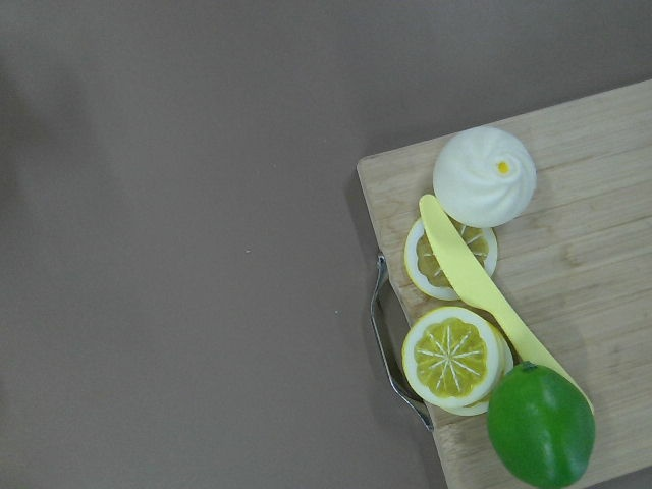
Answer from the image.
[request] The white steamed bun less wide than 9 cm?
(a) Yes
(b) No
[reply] (a)
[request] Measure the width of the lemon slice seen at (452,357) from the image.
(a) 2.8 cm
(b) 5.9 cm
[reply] (b)
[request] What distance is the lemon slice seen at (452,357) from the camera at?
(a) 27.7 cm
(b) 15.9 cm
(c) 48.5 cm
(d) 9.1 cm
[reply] (a)
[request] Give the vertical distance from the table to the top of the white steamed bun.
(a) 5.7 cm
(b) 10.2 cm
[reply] (a)
